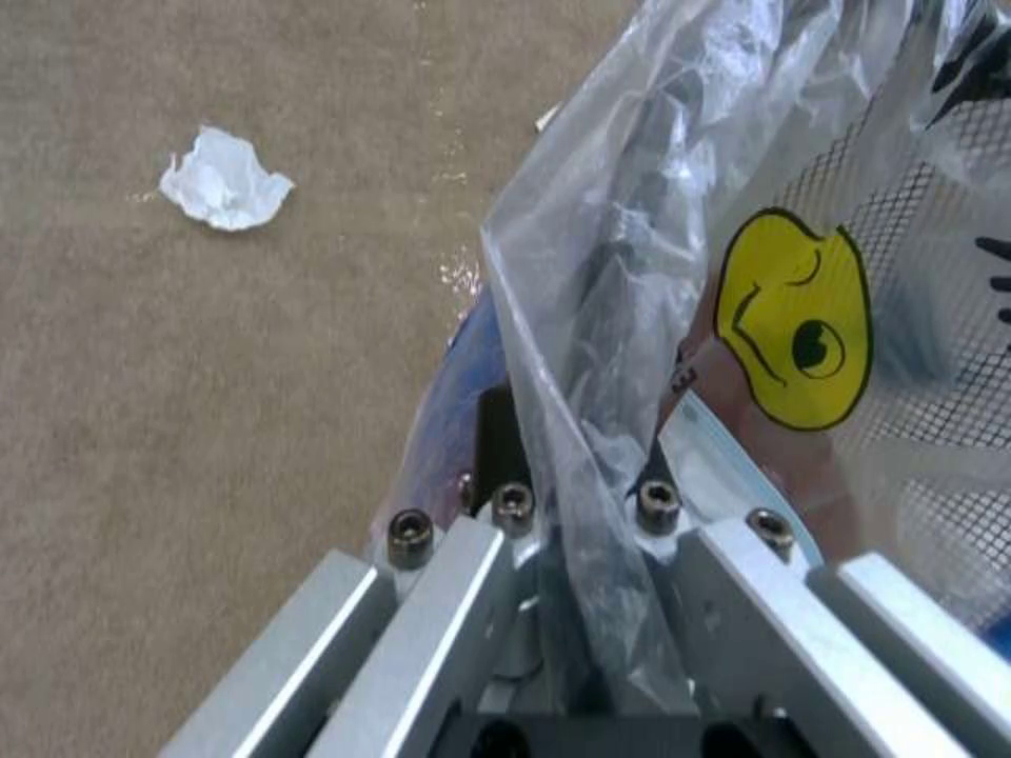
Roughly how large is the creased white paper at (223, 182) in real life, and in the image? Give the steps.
True size ≈ 9.6 cm
Endpoints: (189, 154), (269, 220)
Size in the image = √((269 - 189)² + (220 - 154)²) = 104 px
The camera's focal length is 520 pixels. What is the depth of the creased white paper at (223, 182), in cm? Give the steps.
Depth = focal length × true size / size in the image = 520 × 9.6 / 104 = 48.0 cm
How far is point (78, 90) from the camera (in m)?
0.511
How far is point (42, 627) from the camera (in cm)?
35.4
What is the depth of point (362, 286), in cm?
50.8
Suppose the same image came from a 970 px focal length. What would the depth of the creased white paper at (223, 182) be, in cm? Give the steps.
Depth = focal length × true size / size in the image = 970 × 9.6 / 104 = 89.5 cm
